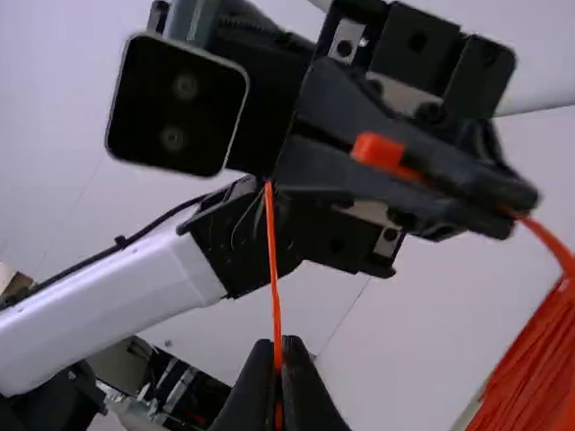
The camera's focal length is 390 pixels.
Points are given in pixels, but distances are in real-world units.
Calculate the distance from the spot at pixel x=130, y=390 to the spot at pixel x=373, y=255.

163.4 centimeters.

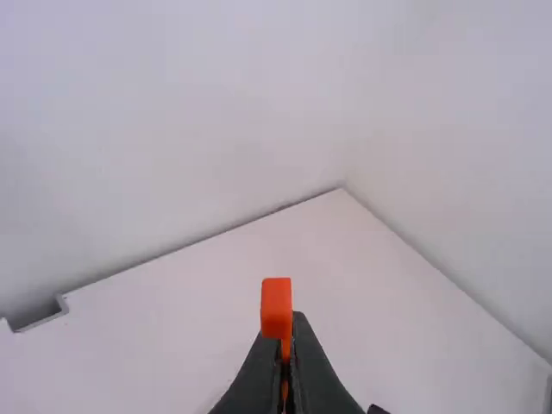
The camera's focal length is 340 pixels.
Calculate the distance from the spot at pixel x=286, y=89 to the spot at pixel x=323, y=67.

9.0 centimeters.

